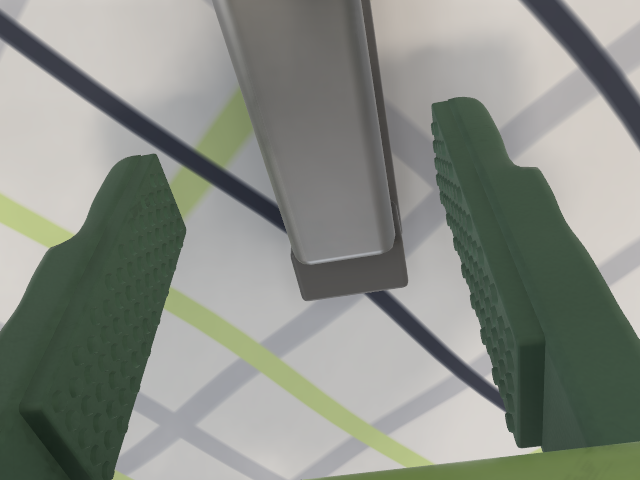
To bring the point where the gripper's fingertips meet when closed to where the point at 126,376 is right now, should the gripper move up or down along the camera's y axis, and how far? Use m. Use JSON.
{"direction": "down", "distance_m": 0.044}

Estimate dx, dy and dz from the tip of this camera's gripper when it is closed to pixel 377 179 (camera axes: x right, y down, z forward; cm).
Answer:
(1.9, 0.5, 0.9)

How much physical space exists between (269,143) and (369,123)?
0.079 feet

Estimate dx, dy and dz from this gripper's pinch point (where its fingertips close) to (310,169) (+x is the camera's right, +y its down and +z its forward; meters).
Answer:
(0.002, 0.003, 0.006)

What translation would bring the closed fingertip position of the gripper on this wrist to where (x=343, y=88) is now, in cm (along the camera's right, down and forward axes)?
(1.0, -1.3, -1.0)

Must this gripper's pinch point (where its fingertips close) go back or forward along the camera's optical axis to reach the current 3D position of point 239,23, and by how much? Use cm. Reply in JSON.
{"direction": "back", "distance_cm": 2.2}

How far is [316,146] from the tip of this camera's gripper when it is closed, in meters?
0.004

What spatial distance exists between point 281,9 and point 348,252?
0.237 ft

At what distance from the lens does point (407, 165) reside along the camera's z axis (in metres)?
0.200

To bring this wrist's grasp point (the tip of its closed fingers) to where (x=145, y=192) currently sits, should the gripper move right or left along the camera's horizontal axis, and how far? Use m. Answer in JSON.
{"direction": "left", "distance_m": 0.032}

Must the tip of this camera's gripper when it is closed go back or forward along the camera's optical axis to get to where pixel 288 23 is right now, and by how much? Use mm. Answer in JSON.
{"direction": "back", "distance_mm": 21}

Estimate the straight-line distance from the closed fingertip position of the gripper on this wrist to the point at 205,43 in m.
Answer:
0.056

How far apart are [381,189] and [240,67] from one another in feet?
0.159

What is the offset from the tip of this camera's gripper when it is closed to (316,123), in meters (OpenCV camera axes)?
(0.004, -0.007, -0.004)

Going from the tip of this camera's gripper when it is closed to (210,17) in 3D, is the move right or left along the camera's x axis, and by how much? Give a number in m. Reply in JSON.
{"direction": "left", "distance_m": 0.026}

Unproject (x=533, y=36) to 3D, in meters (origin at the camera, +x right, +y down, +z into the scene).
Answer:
(0.061, -0.058, 0.175)

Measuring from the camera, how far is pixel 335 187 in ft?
0.507

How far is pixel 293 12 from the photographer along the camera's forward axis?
12.2cm

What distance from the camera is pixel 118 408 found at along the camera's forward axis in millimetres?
98

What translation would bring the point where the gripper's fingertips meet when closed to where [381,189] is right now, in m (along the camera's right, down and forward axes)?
(0.020, 0.007, 0.013)
